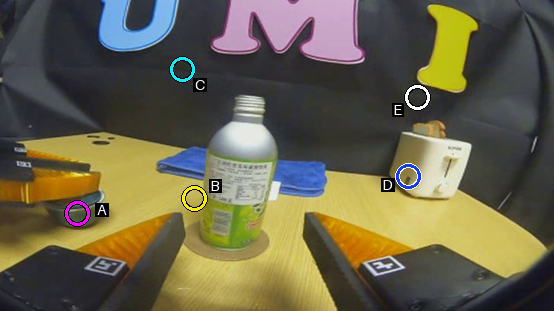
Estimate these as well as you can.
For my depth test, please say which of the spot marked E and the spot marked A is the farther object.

Depth comparison of the spot marked E and the spot marked A: the farther is the spot marked E.

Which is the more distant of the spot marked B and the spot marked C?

Out of the spot marked B and the spot marked C, the one further from the camera is the spot marked C.

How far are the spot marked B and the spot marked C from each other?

From the spot marked B to the spot marked C it is 379 millimeters.

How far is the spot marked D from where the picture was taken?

Looking through the camera, the spot marked D is about 464 millimeters away.

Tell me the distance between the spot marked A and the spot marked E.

The spot marked A and the spot marked E are 729 millimeters apart.

